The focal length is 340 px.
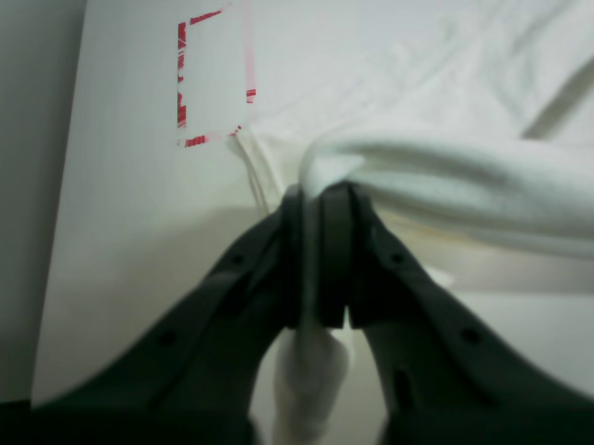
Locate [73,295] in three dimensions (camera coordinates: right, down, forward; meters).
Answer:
(-0.193, 0.063, 0.307)

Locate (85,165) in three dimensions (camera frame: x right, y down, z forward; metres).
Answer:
(-0.203, -0.055, 0.341)

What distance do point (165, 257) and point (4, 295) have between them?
25.9 centimetres

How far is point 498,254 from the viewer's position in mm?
195

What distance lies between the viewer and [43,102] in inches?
18.24

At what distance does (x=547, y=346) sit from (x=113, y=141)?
386 millimetres

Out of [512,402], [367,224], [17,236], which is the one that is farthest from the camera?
[17,236]

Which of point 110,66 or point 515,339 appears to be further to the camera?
point 110,66

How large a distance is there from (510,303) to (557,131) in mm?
107

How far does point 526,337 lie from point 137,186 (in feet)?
1.054

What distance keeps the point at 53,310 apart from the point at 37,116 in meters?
0.288

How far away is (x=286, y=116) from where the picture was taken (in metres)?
0.285

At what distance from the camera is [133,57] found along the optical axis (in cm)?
37.3

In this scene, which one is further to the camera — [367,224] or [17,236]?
[17,236]

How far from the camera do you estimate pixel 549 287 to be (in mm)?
185

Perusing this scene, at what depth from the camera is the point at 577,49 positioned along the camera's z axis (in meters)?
0.197

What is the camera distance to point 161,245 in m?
0.297

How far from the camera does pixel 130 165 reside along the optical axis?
32.3cm

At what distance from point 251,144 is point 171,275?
5.05 inches

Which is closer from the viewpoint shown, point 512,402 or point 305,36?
point 512,402

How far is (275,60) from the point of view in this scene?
0.310 m

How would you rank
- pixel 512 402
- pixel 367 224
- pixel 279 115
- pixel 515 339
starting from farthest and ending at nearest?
1. pixel 279 115
2. pixel 515 339
3. pixel 367 224
4. pixel 512 402

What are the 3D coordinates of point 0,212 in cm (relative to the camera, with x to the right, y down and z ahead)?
(-35.1, -1.2, 42.5)
